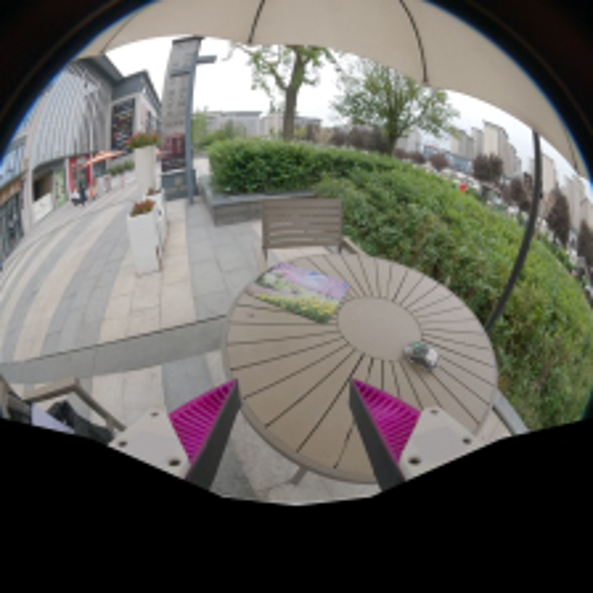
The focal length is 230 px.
the point at (258, 199) further from lens than the point at (268, 371)
yes
the point at (165, 183) further from lens than the point at (268, 242)
yes
the point at (398, 340) further from lens than the point at (176, 303)
no
Range to the point at (271, 454)? I need it in meters.
1.03
Please estimate how far the point at (165, 183) lies from the point at (176, 303). I need it in meters.
3.92
